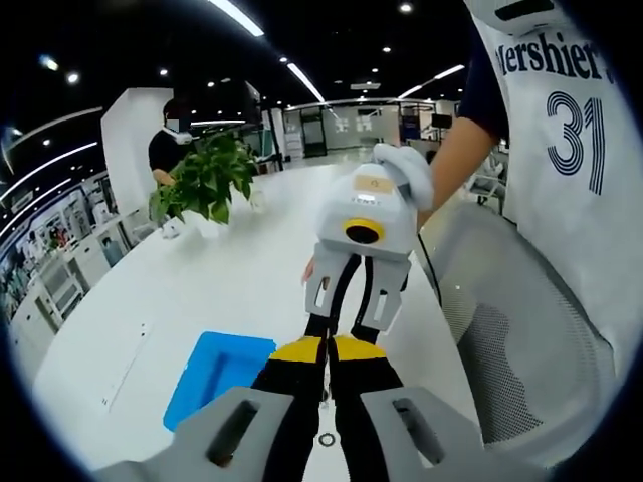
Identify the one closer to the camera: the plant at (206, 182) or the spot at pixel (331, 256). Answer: It looks like the spot at pixel (331, 256) is nearer.
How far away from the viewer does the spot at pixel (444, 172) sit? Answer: Depth: 23.3 cm.
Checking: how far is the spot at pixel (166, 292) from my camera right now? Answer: It's about 43.1 cm away.
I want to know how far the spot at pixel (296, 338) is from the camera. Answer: 30.6 cm from the camera.
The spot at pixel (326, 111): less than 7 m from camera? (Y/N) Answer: Y
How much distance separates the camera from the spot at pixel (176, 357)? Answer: It's 26.4 cm away.
